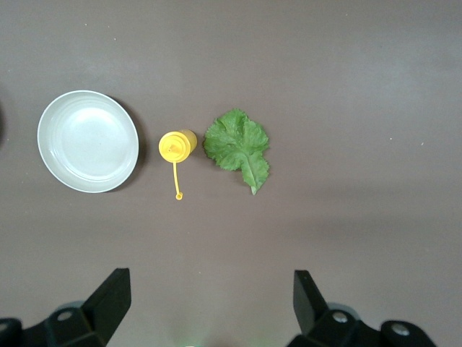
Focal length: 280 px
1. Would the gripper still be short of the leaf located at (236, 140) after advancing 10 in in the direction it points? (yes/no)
Yes
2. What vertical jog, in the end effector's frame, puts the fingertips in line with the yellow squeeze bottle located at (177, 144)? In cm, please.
Up: 7.4 cm
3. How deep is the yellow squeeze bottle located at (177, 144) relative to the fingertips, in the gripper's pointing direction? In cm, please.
25.7 cm
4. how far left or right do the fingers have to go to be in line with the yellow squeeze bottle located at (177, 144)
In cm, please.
Left: 6.8 cm
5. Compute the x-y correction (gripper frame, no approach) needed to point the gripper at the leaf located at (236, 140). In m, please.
Right: 0.022 m, up: 0.081 m
